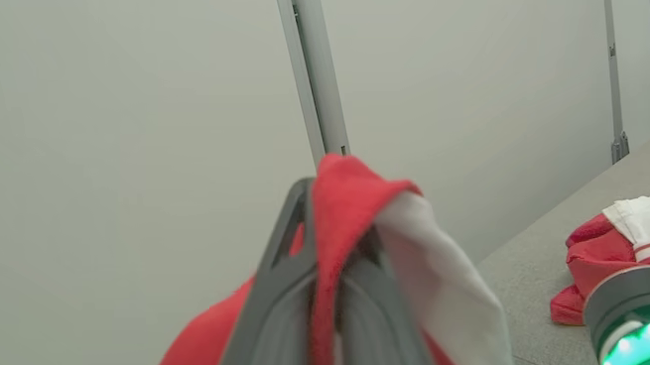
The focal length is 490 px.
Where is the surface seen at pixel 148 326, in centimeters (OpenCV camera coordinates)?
(-22.1, 18.2, 62.5)

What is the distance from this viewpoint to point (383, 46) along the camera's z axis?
0.815 meters

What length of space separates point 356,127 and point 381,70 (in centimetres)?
11.0

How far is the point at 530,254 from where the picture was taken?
0.635 m

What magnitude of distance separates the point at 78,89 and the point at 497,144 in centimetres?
82.5

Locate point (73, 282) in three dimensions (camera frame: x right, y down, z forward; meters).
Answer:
(-0.287, 0.114, 0.565)

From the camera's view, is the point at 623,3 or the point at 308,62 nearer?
the point at 308,62

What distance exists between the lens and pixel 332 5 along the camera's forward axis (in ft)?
2.427

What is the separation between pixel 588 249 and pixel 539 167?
0.730m

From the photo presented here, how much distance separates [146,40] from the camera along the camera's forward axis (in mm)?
582

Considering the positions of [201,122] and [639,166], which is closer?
[201,122]

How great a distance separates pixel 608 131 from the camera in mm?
1371

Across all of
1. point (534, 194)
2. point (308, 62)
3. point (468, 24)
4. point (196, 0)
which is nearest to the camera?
point (196, 0)

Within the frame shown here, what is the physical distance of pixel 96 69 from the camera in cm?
55.3

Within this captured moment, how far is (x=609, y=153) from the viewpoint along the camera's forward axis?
1.374 m

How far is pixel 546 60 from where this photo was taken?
1.130 metres

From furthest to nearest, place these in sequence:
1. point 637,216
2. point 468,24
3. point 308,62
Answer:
point 468,24, point 308,62, point 637,216

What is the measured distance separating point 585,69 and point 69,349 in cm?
129.7

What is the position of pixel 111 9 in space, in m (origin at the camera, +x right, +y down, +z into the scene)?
(-0.245, -0.200, 0.553)

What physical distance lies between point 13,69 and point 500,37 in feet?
2.904

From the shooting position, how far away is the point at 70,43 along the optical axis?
53.3cm

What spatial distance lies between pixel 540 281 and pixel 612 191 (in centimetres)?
32.6

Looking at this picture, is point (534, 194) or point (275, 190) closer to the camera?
point (275, 190)
